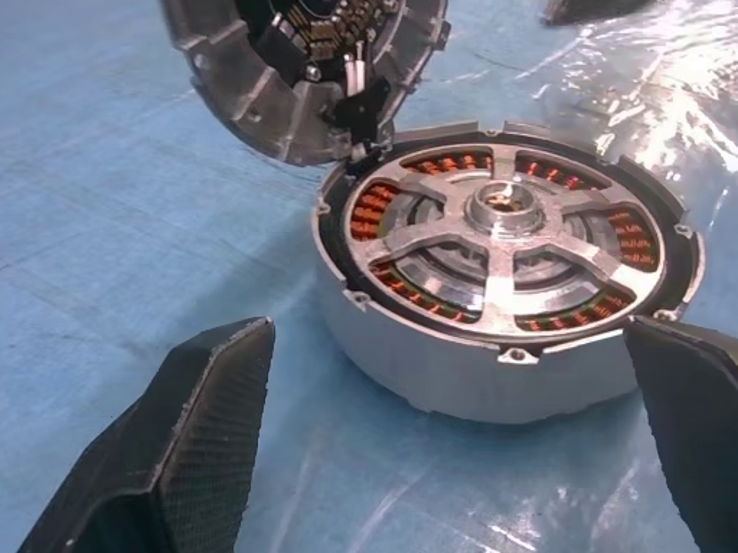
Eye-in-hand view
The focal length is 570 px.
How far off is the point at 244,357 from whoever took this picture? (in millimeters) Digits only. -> 91
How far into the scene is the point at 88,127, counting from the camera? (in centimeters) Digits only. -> 23.8
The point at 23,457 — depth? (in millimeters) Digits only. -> 125
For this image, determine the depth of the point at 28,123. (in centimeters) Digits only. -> 24.2
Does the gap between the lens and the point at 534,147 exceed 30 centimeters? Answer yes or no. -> No
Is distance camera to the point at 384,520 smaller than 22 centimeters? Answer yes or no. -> Yes
